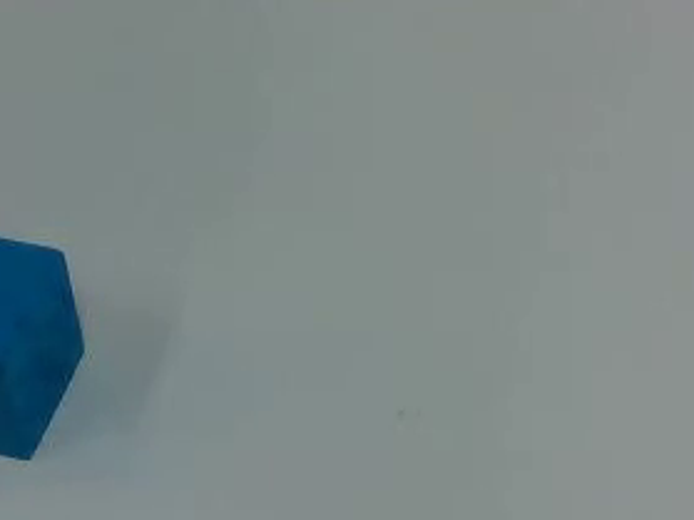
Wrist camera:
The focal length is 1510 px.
In camera coordinates, pixel column 441, row 165 has a depth of 567 millimetres.
Straight-line distance, pixel column 347, row 446 to pixel column 414, row 55: 197 millimetres.
Relative to the camera, pixel column 282, row 357 sits at a depth of 502 millimetres.
